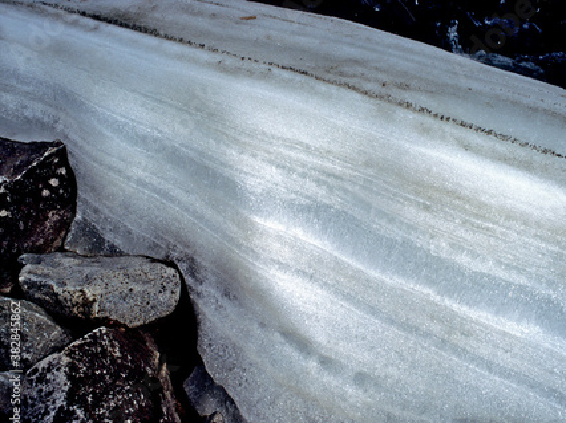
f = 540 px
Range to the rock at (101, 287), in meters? 0.981 meters
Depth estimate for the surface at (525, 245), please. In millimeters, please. 982 millimeters
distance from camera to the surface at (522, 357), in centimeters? 95.6 centimeters
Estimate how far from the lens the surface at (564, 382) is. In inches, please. 37.1 inches
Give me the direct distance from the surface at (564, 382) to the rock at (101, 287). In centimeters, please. 84.4 centimeters
